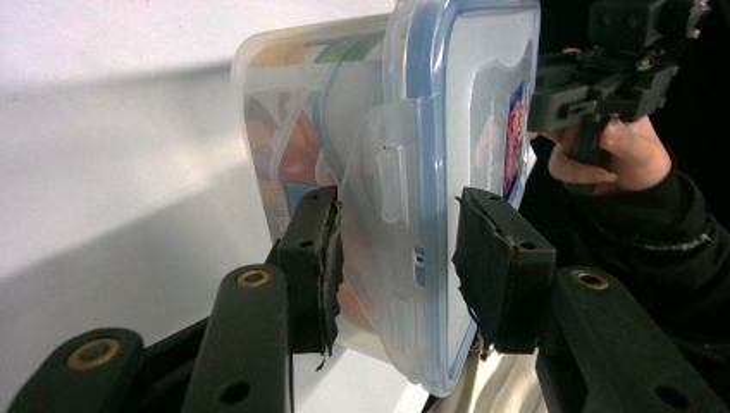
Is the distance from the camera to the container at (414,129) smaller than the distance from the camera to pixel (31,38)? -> yes
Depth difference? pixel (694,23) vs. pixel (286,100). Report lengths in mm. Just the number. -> 131
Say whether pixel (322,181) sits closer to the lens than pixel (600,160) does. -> yes
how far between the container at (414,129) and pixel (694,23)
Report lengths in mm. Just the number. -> 286
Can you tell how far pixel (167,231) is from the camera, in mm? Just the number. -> 130
